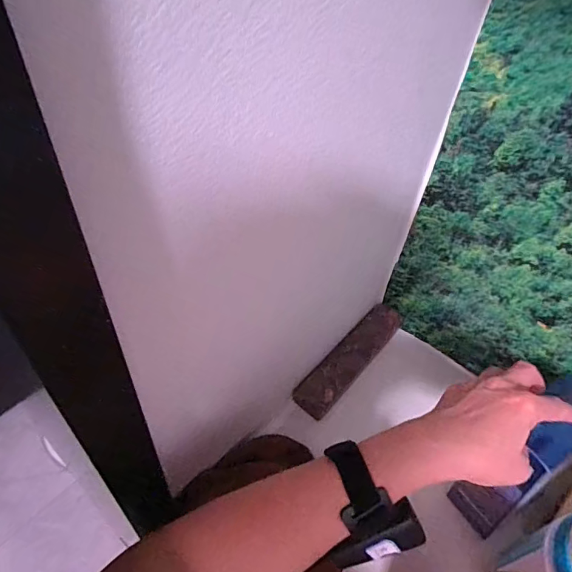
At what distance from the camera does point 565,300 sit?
497mm

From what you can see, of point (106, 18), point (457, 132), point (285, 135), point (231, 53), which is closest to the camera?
point (106, 18)

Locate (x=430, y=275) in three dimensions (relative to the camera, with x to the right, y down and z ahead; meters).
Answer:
(0.188, -0.014, 0.597)

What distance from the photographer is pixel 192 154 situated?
210mm

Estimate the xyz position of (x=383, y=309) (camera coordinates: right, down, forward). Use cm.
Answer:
(14.0, 3.4, 65.9)

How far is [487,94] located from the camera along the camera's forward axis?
0.428m

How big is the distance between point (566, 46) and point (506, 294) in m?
0.264

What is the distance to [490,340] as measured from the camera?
1.935ft

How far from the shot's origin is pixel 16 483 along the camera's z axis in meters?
1.259

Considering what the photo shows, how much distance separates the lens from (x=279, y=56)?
22.1cm

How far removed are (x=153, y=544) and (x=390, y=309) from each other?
0.450 metres

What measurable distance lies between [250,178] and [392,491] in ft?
0.766

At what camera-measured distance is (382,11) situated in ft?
0.875

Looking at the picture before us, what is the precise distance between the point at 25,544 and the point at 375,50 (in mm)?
1491

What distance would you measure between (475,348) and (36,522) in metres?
1.268

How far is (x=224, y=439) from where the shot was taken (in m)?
0.480

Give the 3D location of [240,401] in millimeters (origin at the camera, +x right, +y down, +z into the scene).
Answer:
(-46, 118, 470)

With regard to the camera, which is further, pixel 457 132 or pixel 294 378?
pixel 294 378

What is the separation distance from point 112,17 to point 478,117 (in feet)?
1.286

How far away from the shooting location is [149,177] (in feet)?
0.645

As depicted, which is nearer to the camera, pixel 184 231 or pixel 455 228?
pixel 184 231

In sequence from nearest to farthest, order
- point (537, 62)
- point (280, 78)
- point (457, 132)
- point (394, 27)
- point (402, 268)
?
point (280, 78) < point (394, 27) < point (537, 62) < point (457, 132) < point (402, 268)

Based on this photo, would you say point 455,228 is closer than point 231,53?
No
